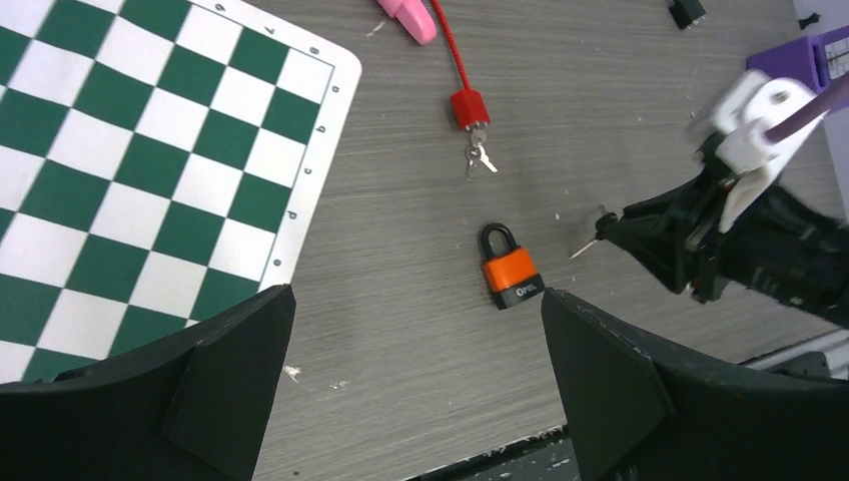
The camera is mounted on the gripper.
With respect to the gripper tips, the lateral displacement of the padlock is 79 millimetres to the right.
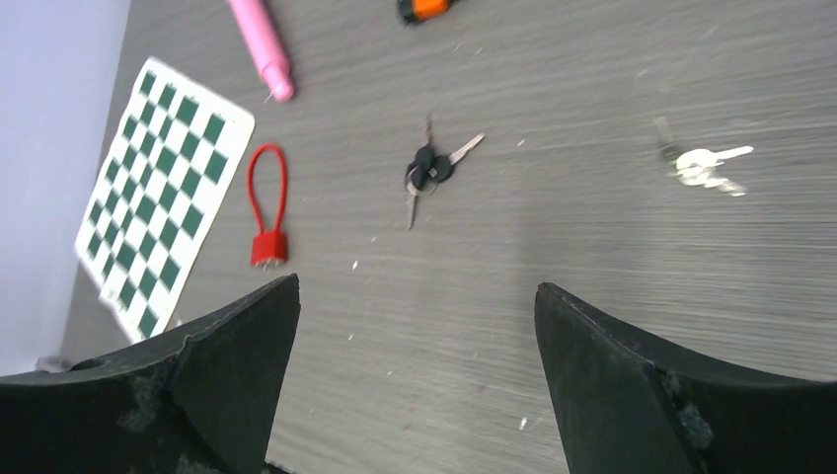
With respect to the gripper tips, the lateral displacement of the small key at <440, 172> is 18 millimetres to the right.
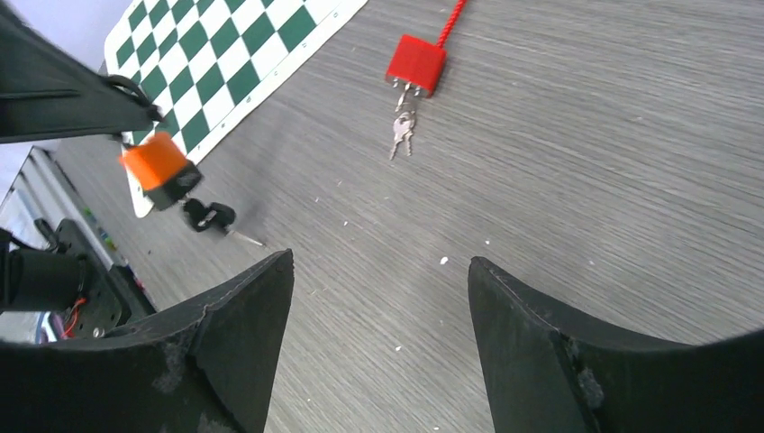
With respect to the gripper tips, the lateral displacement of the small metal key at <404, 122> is 17 millimetres to the right.
